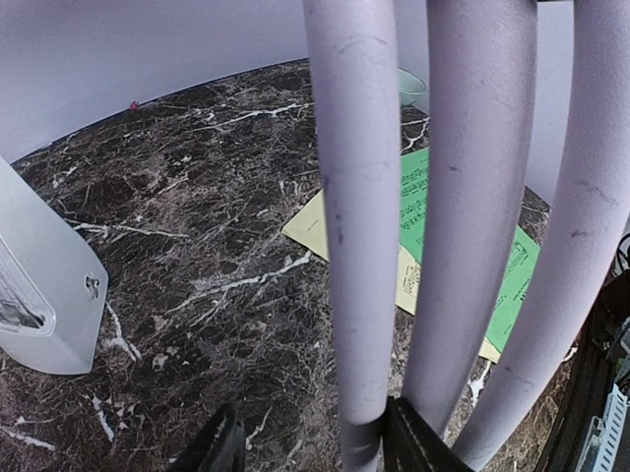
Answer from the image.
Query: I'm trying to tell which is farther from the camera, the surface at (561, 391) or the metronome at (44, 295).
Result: the surface at (561, 391)
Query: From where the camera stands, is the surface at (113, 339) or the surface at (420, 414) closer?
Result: the surface at (420, 414)
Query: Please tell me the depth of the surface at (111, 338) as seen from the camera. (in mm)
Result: 249 mm
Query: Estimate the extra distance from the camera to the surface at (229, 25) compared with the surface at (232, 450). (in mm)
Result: 447 mm
